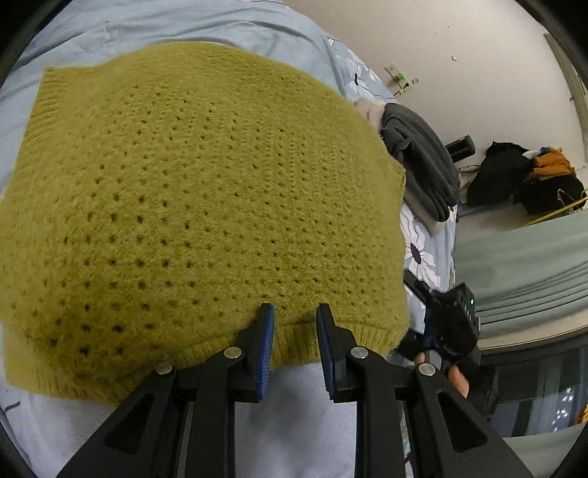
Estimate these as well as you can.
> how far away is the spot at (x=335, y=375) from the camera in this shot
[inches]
2.8 in
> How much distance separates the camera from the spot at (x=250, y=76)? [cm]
13.6 cm
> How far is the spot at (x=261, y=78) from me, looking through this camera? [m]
0.141 m
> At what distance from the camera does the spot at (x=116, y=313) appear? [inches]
2.9 in
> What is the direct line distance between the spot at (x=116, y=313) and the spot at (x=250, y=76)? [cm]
18.4 cm
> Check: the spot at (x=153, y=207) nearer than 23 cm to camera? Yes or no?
Yes
